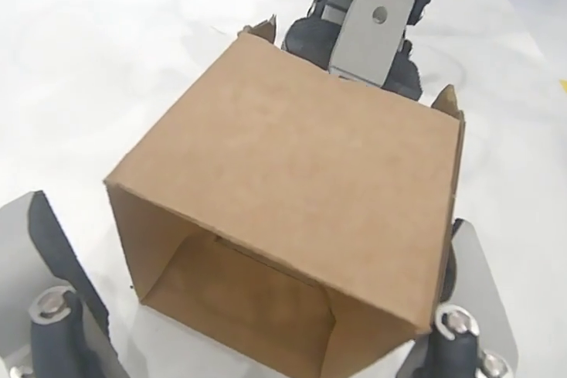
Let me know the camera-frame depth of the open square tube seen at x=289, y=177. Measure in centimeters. 9.4 centimeters.
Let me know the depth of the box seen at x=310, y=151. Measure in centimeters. 9.9 centimeters.
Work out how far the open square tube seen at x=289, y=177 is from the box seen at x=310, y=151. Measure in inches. 0.4 inches.
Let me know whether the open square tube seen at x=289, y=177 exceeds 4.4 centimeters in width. Yes.
